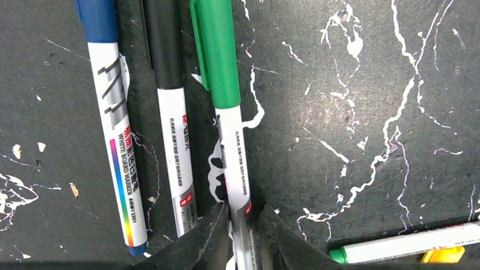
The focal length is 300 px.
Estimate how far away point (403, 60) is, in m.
0.117
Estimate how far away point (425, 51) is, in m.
0.116
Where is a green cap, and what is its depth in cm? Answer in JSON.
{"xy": [210, 28], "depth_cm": 10.0}
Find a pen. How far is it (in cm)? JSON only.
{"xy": [120, 151], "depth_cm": 12.3}
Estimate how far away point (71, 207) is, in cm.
14.8
